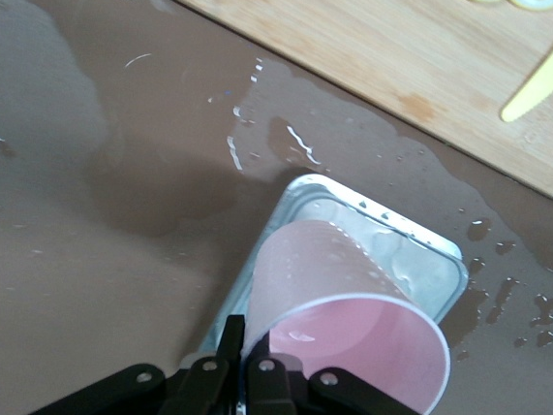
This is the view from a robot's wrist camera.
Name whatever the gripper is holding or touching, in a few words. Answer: A pink cup
Say whether pixel (239,234) is located less than 20 centimetres from the camera that shot this. Answer: no
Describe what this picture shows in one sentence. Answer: A black gripper holds a tilted pink cup over a clear, light-blue tray on a wet brownish-grey surface, with part of a wooden board at the top right.
I want to know how far the pink cup at (346,333) is from the camera. Answer: It's about 18.5 centimetres away.
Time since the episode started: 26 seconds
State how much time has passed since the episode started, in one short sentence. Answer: 26 seconds have passed since the episode started.
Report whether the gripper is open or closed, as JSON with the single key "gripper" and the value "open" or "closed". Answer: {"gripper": "closed"}
